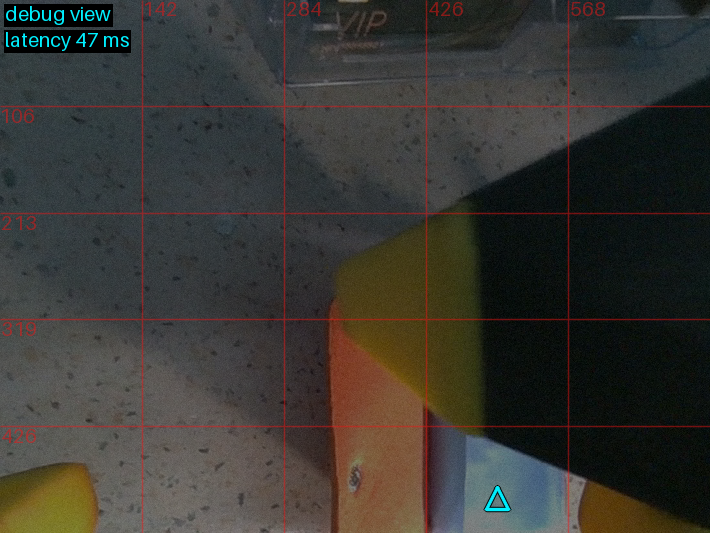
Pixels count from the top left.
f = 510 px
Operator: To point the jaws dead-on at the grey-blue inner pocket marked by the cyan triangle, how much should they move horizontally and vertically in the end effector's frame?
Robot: right by 6.4 cm, down by 8.4 cm
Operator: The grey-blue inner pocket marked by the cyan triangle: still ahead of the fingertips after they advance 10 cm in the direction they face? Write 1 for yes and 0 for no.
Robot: 0
